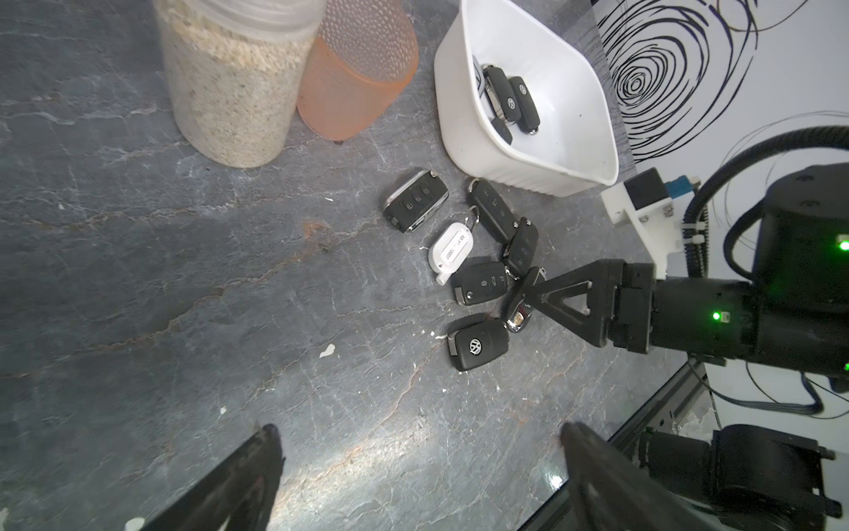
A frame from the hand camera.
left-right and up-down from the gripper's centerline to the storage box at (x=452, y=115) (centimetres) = right 2.9, up 8.2
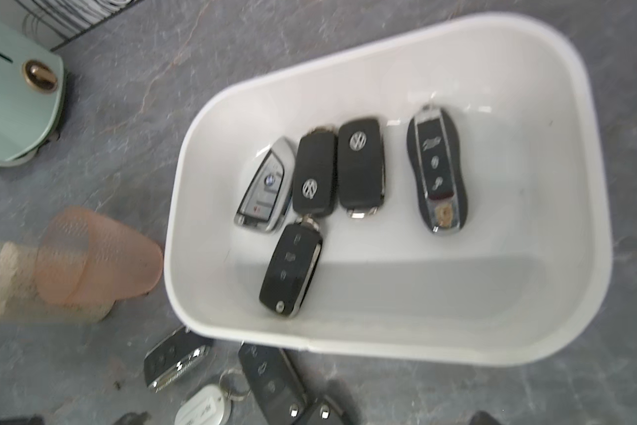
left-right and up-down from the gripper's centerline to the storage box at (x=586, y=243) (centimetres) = right 11.6, up 2.2
